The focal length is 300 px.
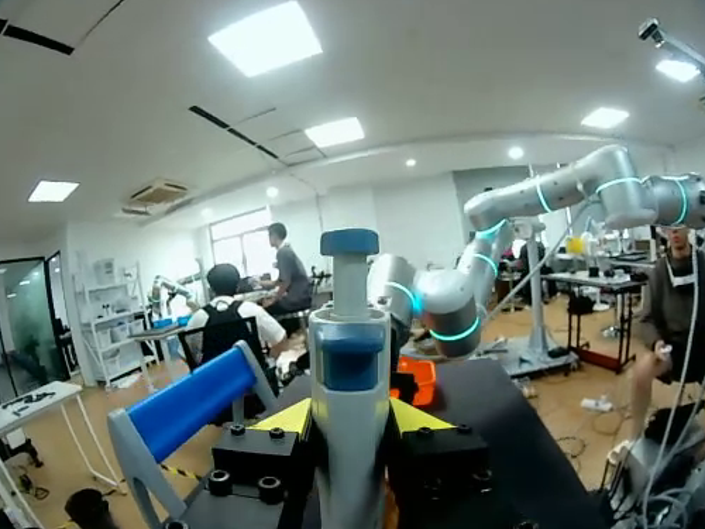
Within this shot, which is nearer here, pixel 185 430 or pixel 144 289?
pixel 185 430

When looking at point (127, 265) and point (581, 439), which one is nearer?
point (581, 439)

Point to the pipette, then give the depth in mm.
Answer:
[348, 416], 78 mm

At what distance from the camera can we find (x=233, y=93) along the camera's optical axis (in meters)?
2.025

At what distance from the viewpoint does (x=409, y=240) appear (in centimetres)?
546.9

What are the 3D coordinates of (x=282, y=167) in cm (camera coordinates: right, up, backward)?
(-99.8, 142.1, -410.2)

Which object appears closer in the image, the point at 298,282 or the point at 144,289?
the point at 298,282

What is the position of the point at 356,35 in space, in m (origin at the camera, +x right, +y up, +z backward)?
(0.031, 1.595, -1.632)

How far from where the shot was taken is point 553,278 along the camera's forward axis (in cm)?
231.4

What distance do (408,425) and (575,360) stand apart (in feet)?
8.800

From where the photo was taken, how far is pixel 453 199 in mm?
5361

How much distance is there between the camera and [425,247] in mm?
5433

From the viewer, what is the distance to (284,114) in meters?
2.619

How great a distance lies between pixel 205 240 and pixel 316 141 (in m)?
3.925

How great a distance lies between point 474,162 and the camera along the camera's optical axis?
4.889 m

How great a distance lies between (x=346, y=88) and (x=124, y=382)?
457.9 centimetres

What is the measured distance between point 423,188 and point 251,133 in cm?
352.9

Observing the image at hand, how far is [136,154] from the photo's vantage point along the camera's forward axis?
7.694 feet
